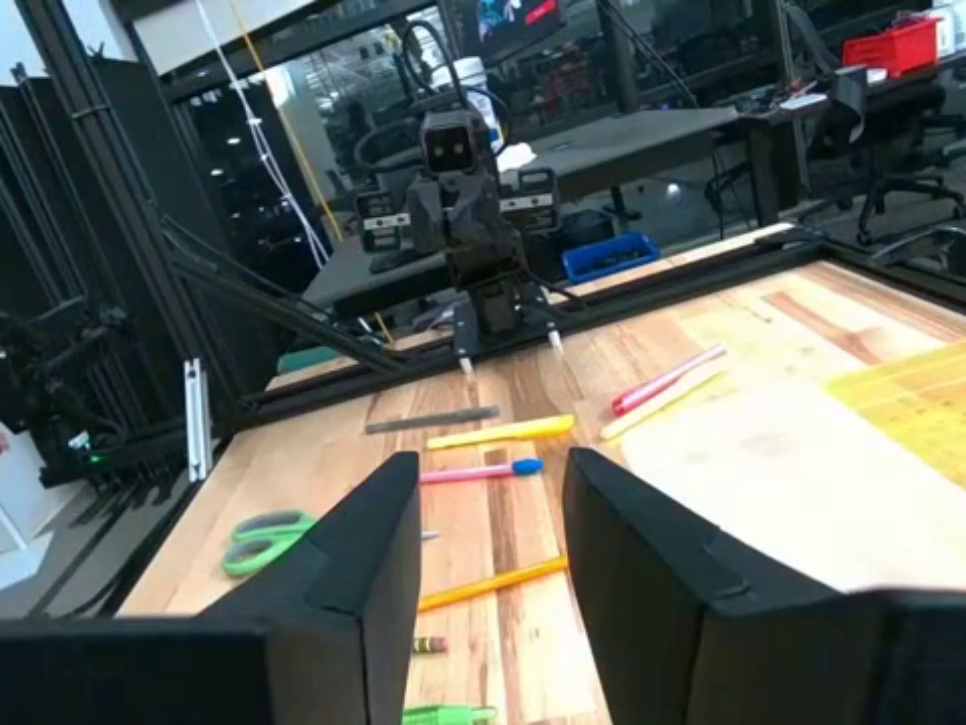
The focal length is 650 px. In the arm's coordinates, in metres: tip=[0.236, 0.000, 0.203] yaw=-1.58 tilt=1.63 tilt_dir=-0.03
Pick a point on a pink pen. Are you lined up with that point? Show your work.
Pink pen: pixel (524, 466)
Spot straight below the gripper: below the image
Gap right in the image ~ 0.007 m
Gap up in the image ~ 0.370 m
Image right, in the arm's axes = (cos(yaw), sin(yaw)) = (cos(-1.58), sin(-1.58)) = (-0.009, -1.000)
Image up, in the arm's axes = (-sin(yaw), cos(yaw)) = (1.000, -0.009)
Move = gap right * image right + gap up * image up = 0.007 * (-0.009, -1.000) + 0.370 * (1.000, -0.009) = (0.370, -0.010) m
Target = tip + move = (0.236, 0.000) + (0.370, -0.010) = (0.606, -0.010) m
Length of the move = sqrt(0.370**2 + (-0.010)**2) = 0.370 m
Lined up (within 0.02 m)? 0.370 >= 0.02, so no
